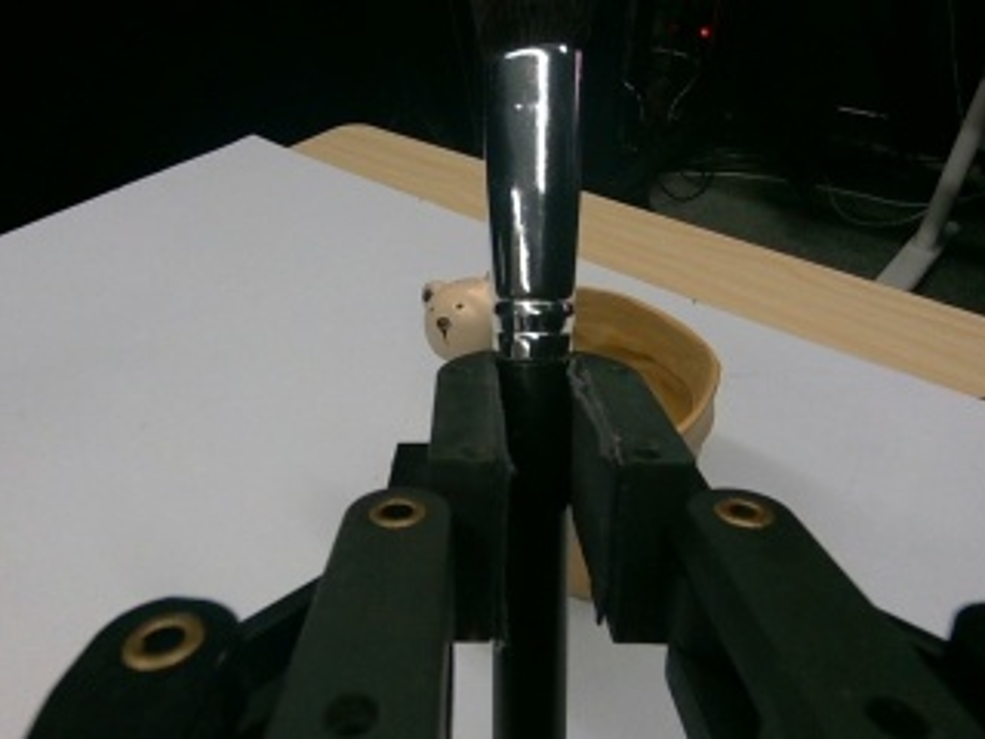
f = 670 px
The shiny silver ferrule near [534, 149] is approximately 11 mm in width.
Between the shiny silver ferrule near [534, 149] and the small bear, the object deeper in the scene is the small bear.
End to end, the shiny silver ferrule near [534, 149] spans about 39 mm.
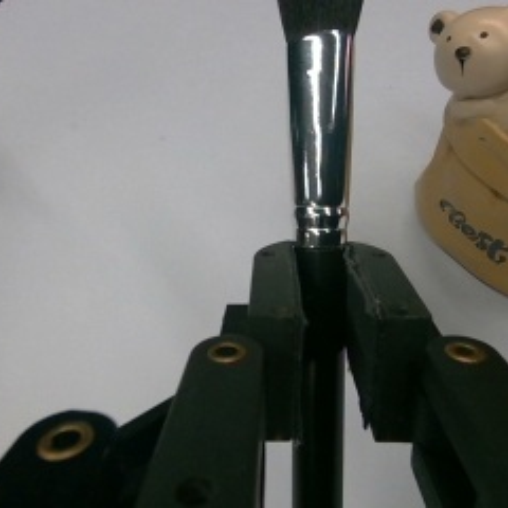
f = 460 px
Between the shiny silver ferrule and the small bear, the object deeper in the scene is the small bear.
